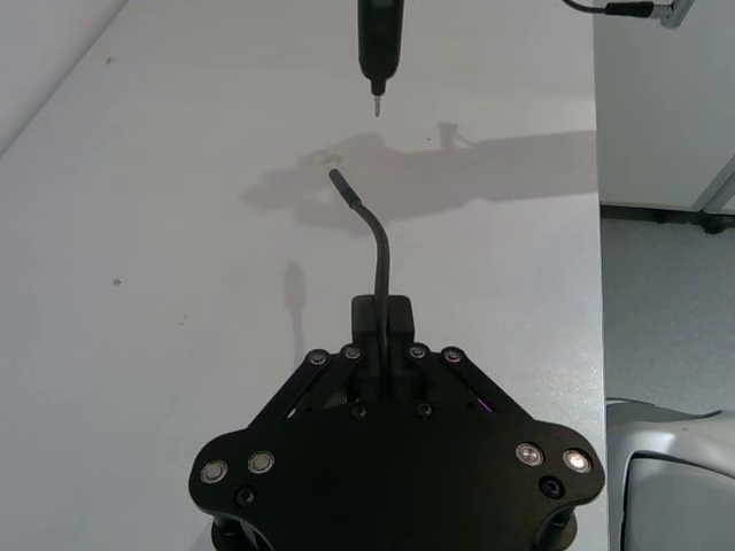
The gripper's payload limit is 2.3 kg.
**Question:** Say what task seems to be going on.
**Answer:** The robot gripper seems to be holding a cable and bringing its tip toward a dark, pen-like tool with a thin metal tip.

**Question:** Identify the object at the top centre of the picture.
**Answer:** It is a black, pen-like tool or connector with a thin metal tip pointing down.

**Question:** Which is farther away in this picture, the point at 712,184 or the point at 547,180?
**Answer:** The point at 712,184, it's more distant.

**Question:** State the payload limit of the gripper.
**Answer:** 2.3 kg

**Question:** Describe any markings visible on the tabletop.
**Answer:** The pale surface is mostly plain, with a few small dark specks and smudges.

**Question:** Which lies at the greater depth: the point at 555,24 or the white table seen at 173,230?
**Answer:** The point at 555,24 is the more distant one.

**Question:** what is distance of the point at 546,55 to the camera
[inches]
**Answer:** I'd estimate 20.0 inches.

